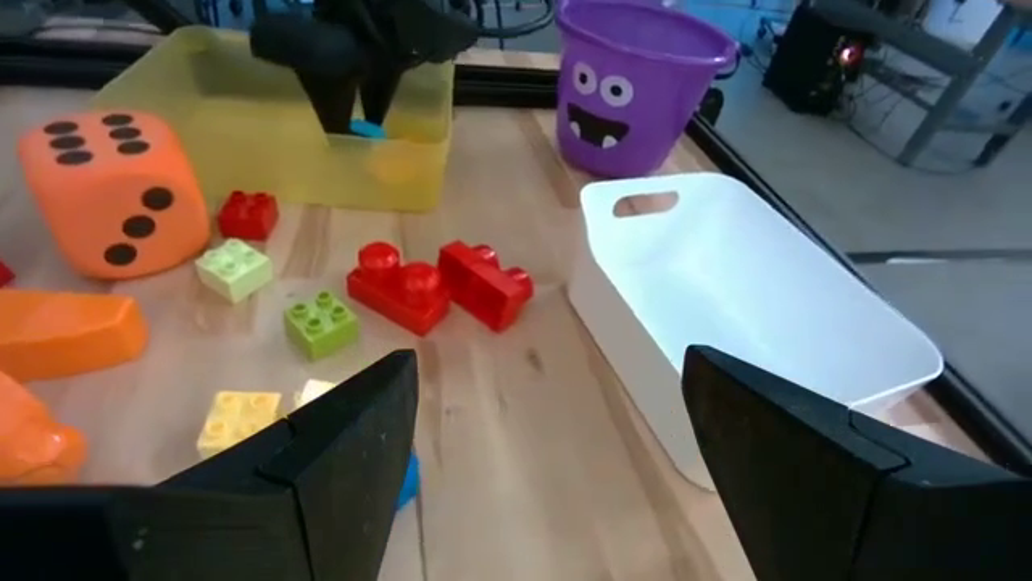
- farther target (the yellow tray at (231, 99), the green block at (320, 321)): The yellow tray
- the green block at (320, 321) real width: 3.6 cm
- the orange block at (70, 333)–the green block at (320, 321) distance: 12.1 cm
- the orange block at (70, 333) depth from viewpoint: 26.6 cm
